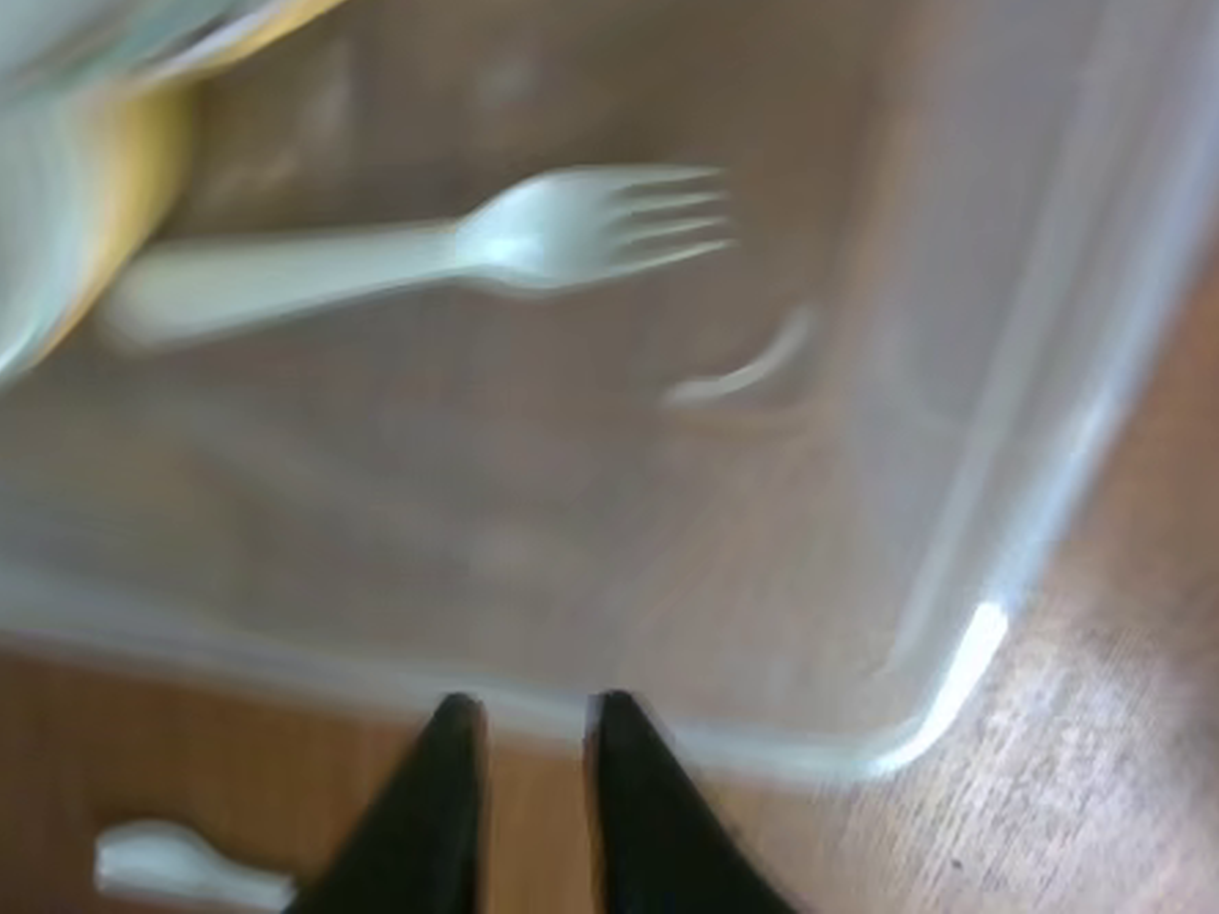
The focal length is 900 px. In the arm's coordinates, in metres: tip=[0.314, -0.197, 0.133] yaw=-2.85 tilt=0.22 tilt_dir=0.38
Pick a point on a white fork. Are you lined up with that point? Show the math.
White fork: at (588, 226)
Spot straight below the gripper: (671, 307)
Gap right in the image ≈ -0.020 m
Gap up in the image ≈ 0.019 m
Image right, in the arm's axes = (cos(yaw), sin(yaw)) = (cos(-2.85), sin(-2.85)) = (-0.958, -0.287)
Image up, in the arm's axes = (-sin(yaw), cos(yaw)) = (0.287, -0.958)
Move = gap right · image right + gap up · image up = -0.020 · (-0.958, -0.287) + 0.019 · (0.287, -0.958) = (0.025, -0.012) m
Target = tip + move = (0.314, -0.197) + (0.025, -0.012) = (0.339, -0.209) m
Distance to move = √(0.025² + (-0.012)²) = 0.028 m
Lined up (within 0.02 m)? 0.028 ≥ 0.02, so no
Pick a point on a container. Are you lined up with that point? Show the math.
Container: at (698, 487)
Spot straight below the gripper: (671, 307)
Gap right in the image ≈ 0.011 m
Gap up in the image ≈ -0.050 m
Image right, in the arm's axes = (cos(yaw), sin(yaw)) = (cos(-2.85), sin(-2.85)) = (-0.958, -0.287)
Image up, in the arm's axes = (-sin(yaw), cos(yaw)) = (0.287, -0.958)
Move = gap right · image right + gap up · image up = 0.011 · (-0.958, -0.287) + (-0.050) · (0.287, -0.958) = (-0.025, 0.045) m
Target = tip + move = (0.314, -0.197) + (-0.025, 0.045) = (0.289, -0.152) m
Distance to move = √((-0.025)² + 0.045²) = 0.051 m
Lined up (within 0.02 m)? 0.051 ≥ 0.02, so no
